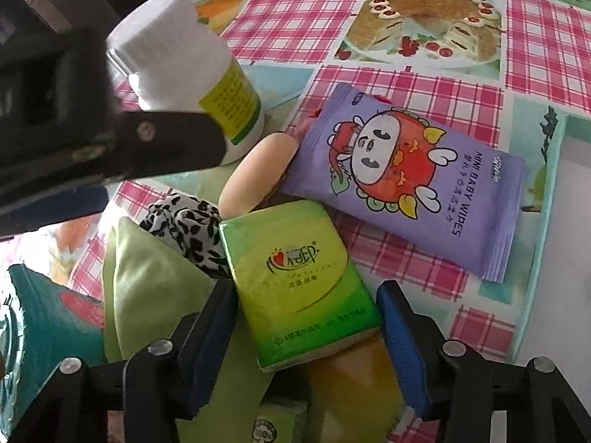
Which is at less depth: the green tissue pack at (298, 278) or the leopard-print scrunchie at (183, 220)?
green tissue pack
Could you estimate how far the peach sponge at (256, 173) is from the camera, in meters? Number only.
0.132
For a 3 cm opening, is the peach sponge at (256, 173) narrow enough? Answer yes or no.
yes
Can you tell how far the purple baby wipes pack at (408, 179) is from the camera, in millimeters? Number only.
127
